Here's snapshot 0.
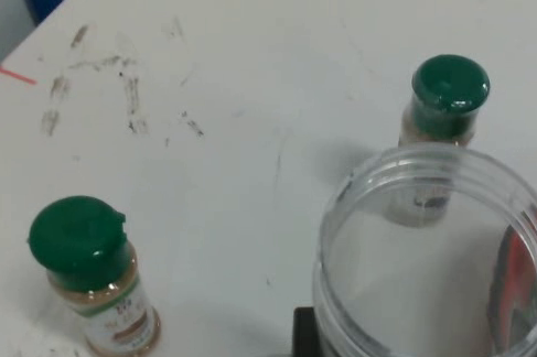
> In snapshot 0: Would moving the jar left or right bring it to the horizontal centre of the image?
right
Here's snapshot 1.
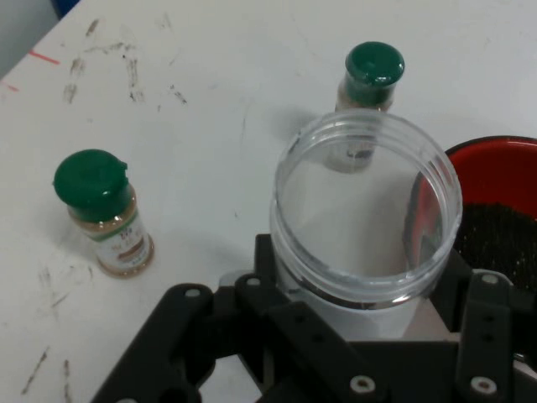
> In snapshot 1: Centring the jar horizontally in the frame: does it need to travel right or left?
right
